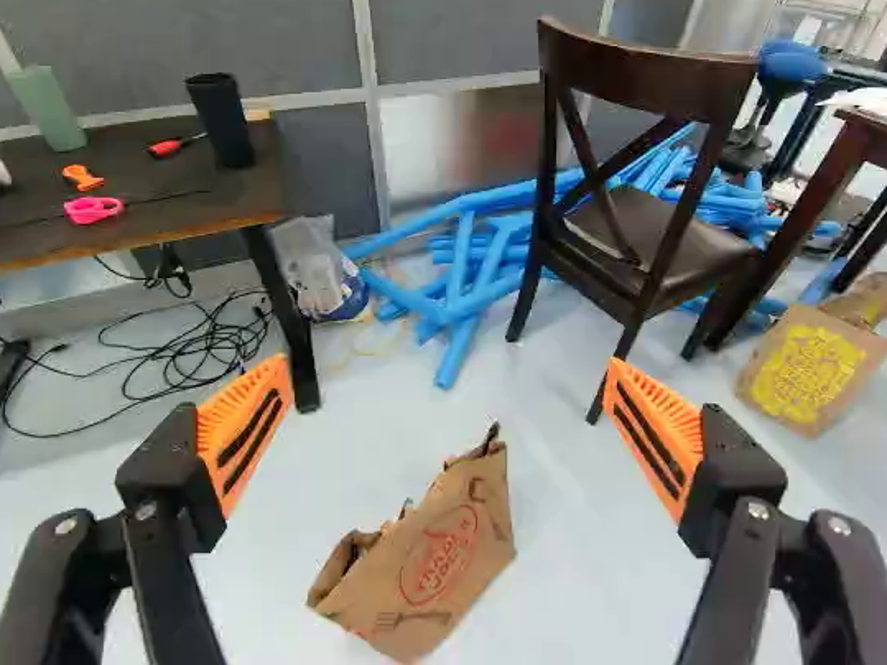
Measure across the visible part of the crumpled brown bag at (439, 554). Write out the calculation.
Real size ≈ 35.0 cm
Edges: (343, 628), (509, 502)
Size in the image = √((509 − 343)² + (628 − 502)²) = 208 px
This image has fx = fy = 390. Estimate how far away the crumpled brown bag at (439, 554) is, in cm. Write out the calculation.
Distance = focal length × real size ÷ size in the image = 390 × 35.0 ÷ 208 = 65.6 cm
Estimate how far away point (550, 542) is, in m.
0.884
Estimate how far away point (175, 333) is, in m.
1.350
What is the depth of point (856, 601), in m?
0.081
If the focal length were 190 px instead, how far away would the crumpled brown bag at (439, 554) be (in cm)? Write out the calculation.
Distance = focal length × real size ÷ size in the image = 190 × 35.0 ÷ 208 = 32.0 cm
